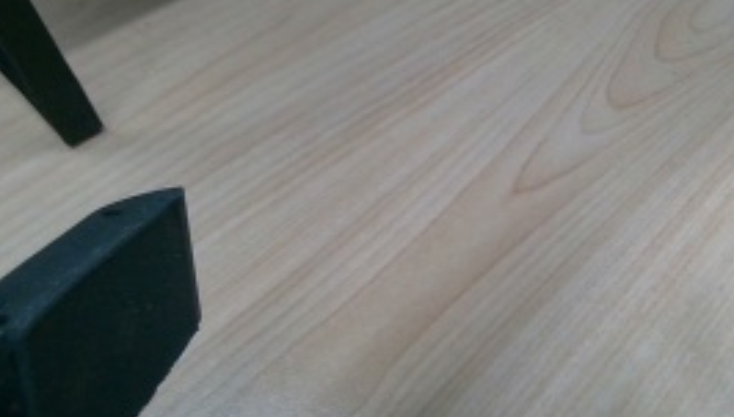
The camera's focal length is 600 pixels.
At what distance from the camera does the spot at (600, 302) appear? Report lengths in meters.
0.161 m

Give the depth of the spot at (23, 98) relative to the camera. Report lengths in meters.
0.274 m

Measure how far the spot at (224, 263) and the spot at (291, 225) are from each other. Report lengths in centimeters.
2.4 cm

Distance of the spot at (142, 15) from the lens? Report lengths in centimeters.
31.7 cm

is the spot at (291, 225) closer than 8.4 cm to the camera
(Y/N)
N

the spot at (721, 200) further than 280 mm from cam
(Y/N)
N

